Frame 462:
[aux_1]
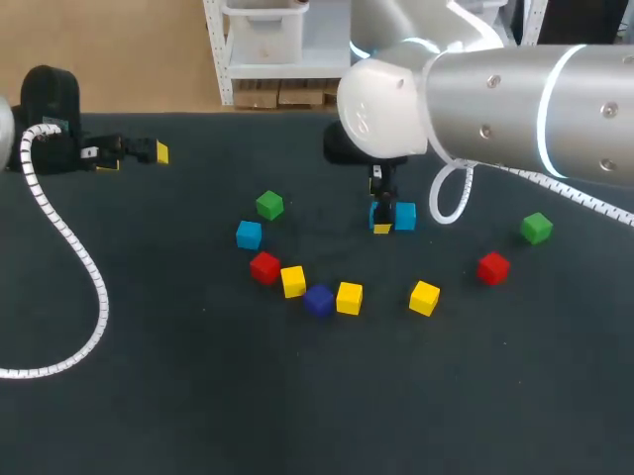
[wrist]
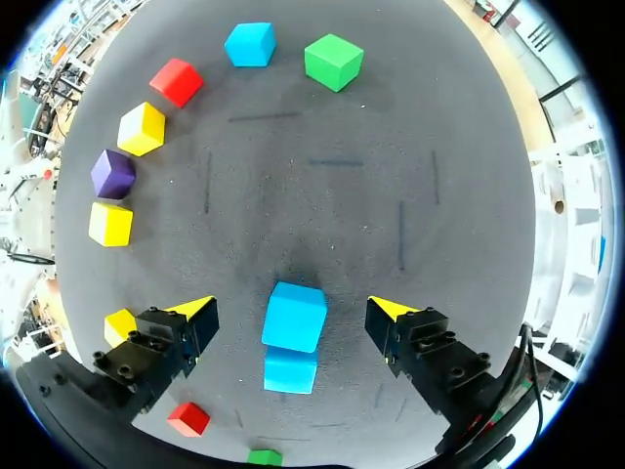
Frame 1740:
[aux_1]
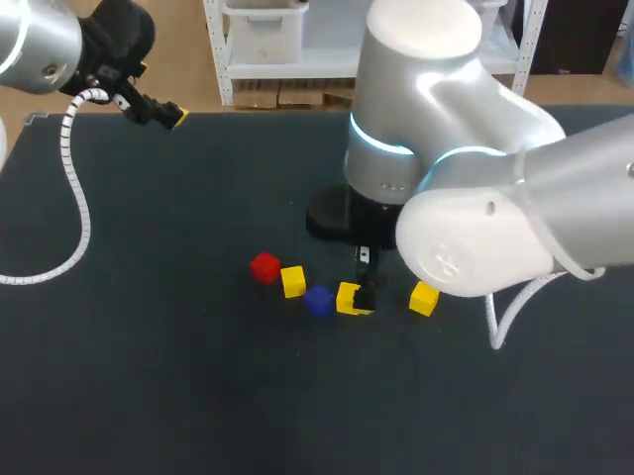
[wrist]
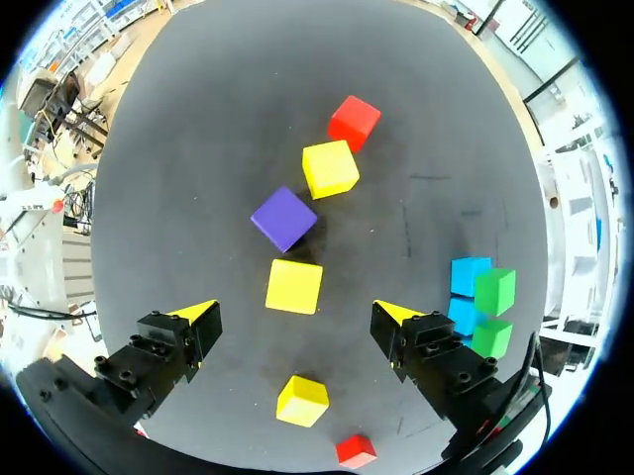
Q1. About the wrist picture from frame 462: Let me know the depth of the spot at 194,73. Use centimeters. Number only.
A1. 11.4

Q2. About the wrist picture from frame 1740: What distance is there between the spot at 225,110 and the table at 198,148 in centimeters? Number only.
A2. 4.5

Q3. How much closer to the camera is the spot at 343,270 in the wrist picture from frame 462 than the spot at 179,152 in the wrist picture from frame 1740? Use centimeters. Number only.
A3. 3.2

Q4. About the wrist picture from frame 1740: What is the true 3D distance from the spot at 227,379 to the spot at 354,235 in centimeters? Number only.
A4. 16.4

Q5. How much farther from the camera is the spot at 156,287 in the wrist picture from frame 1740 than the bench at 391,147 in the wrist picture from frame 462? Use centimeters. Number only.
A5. 2.2

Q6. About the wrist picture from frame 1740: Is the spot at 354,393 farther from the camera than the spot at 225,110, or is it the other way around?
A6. spot at 225,110

